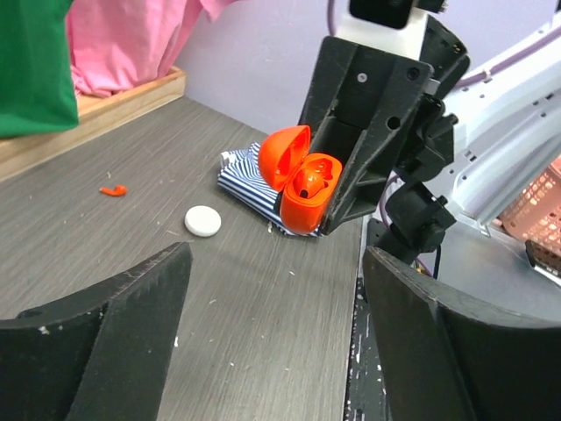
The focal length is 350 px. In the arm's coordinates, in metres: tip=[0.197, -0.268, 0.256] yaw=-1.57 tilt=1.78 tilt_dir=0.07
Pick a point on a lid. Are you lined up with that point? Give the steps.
Lid: pixel (285, 148)
Spot straight below the gripper: below the picture
Offset right in the picture ≈ -0.006 m
Offset up in the picture ≈ 0.034 m
Picture right, in the arm's axes = (cos(yaw), sin(yaw)) = (cos(-1.57), sin(-1.57)) = (0.001, -1.000)
Picture up, in the arm's axes = (-sin(yaw), cos(yaw)) = (1.000, 0.001)
Move = offset right · picture right + offset up · picture up = -0.006 · (0.001, -1.000) + 0.034 · (1.000, 0.001) = (0.034, 0.006) m
Target = tip + move = (0.197, -0.268) + (0.034, 0.006) = (0.231, -0.262) m
Distance to move = √(0.034² + 0.006²) = 0.035 m
Lined up (within 0.02 m)? 0.035 ≥ 0.02, so no
